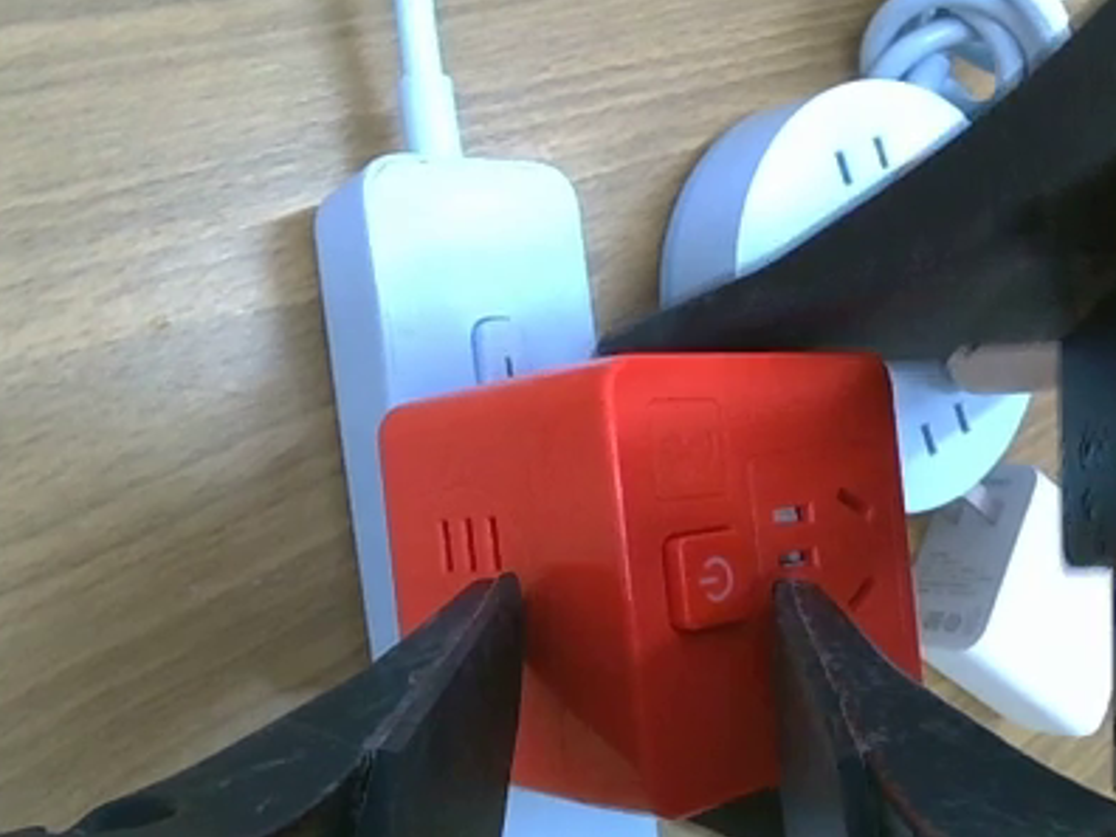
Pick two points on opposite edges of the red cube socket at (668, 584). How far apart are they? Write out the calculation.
Physical size: about 7.9 cm
Edges: (401, 616), (908, 556)
Size in the image = sqrt((908 - 401)^2 + (616 - 556)^2) = 511 px
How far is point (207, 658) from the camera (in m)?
0.19
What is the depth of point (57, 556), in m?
0.18
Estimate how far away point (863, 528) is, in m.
0.16
